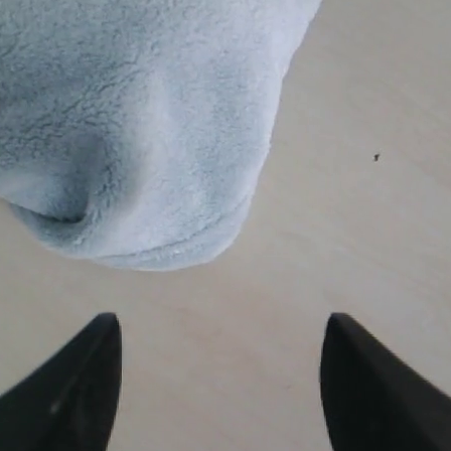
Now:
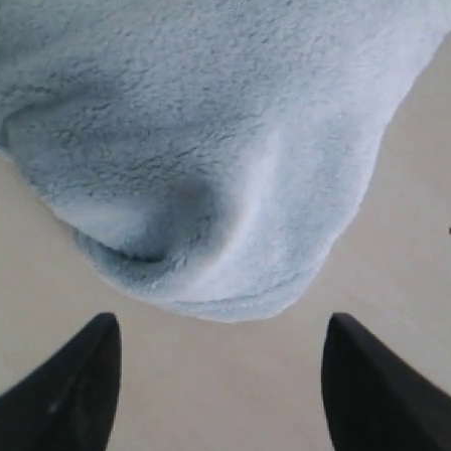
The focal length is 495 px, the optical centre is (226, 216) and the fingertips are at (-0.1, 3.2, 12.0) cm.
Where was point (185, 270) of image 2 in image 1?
[101, 222]
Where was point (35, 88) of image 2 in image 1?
out of view
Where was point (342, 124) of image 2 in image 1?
[227, 62]
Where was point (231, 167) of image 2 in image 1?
[115, 115]
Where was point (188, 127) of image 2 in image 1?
[70, 82]
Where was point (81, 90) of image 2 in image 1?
out of view
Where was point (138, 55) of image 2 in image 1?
[9, 19]
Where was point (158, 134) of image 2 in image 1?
[44, 93]
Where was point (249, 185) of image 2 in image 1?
[139, 131]
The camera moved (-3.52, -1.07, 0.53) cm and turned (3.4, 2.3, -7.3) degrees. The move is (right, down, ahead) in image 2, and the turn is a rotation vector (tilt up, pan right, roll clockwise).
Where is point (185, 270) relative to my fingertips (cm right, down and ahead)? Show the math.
Match in image 1: (101, 222)
Lens distortion: small
Corrected for the turn = (101, 222) rotated by (-3.4, -2.3, 7.3) degrees = (78, 234)
Shift in x = 78 − 185 = -107 px
Pixels from centre = 78 − 226 = -148 px
Depth = (focal length × move right − pixels from centre × move ahead) ÷ shift = (495 × (-3.52) − (-148) × 0.53) ÷ (-107) = (-1742.4 − (-78.44)) ÷ (-107) = -1663.96 ÷ (-107) = 15.6 cm
Right of the camera = (x − centre x) × depth ÷ focal length = (185 − 226) × 15.6 ÷ 495 = -1.3 cm
Down from the camera = (y − centre y) × depth ÷ focal length = (270 − 216) × 15.6 ÷ 495 = 1.7 cm
From the fingertips = (right, down, depth) − fingertips = (-1.3, 1.7, 15.6) − (-0.1, 3.2, 12.0) = (-1.2, -1.5, 3.6) cm
Would the fingertips close on that exact spot? no
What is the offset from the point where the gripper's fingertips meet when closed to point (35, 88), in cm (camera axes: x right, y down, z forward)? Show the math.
Match in image 1: out of view, so can't triangulate
Depth ≈ 14.5 cm
Right of the camera = (x − centre x) × depth ÷ focal length = (35 − 226) × 14.5 ÷ 495 = -5.6 cm
Down from the camera = (y − centre y) × depth ÷ focal length = (88 − 216) × 14.5 ÷ 495 = -3.7 cm
From the fingertips = (right, down, depth) − fingertips = (-5.6, -3.7, 14.5) − (-0.1, 3.2, 12.0) = (-5.5, -6.9, 2.5) cm
Would the fingertips close on that exact spot? no
